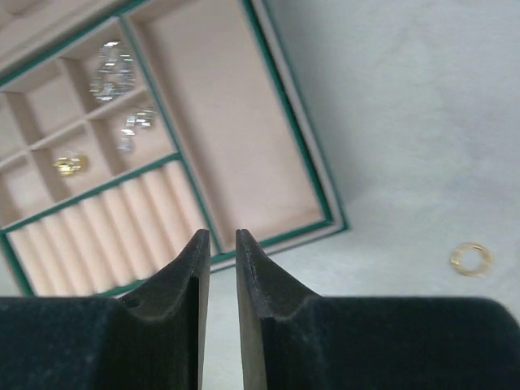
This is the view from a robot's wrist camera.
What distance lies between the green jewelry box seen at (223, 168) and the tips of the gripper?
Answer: The gap is 3.0 in.
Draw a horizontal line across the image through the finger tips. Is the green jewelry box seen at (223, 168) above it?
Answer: Yes.
